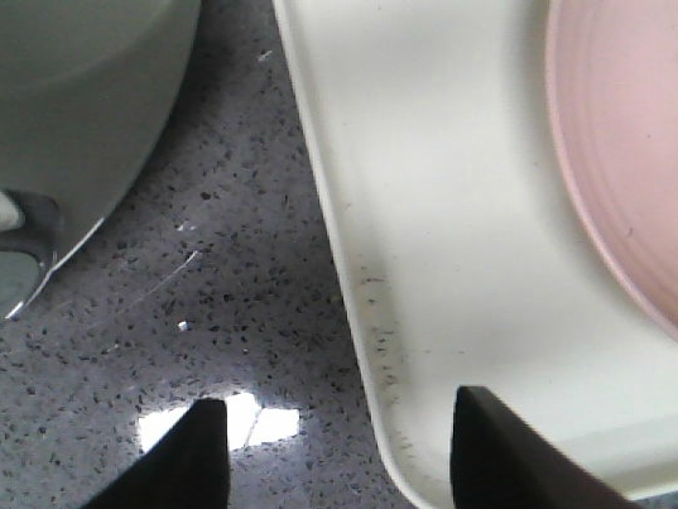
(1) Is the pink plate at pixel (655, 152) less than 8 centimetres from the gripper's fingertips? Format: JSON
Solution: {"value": false}
